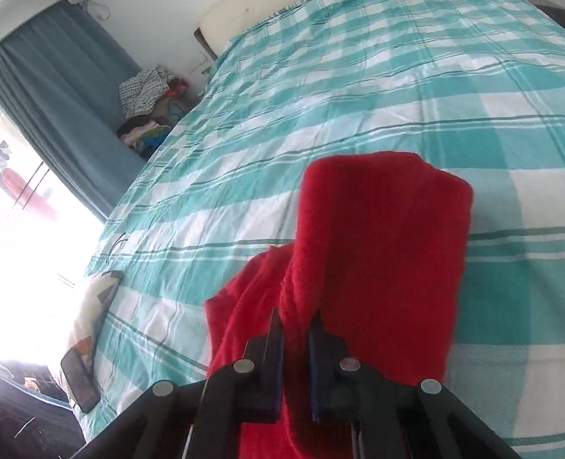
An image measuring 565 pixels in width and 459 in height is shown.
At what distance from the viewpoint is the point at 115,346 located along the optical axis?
0.42 meters

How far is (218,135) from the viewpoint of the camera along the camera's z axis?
72.3cm

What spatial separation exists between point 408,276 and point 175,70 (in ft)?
7.64

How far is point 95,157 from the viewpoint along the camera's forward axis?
1459 millimetres

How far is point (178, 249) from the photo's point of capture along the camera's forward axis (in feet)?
1.49

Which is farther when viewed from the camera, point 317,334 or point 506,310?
point 506,310

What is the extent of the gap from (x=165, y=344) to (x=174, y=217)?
295mm

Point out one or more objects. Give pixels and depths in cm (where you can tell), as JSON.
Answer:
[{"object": "sweater", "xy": [380, 261], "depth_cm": 13.0}, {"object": "blue curtain", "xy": [56, 94]}]

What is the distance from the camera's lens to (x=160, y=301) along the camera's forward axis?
407 millimetres

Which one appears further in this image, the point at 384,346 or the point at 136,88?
the point at 136,88

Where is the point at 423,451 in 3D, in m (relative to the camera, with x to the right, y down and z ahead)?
(0.035, 0.055, 0.041)

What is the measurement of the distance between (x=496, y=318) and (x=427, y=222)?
0.336 feet

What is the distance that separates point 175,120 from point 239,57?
969 mm

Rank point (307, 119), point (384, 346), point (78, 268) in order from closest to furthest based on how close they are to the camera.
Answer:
point (384, 346) < point (307, 119) < point (78, 268)

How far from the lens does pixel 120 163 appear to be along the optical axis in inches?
63.38

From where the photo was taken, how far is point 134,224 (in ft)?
2.40

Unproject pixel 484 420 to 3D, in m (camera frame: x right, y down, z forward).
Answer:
(0.140, 0.130, 0.103)

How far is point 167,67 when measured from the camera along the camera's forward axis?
174.9cm
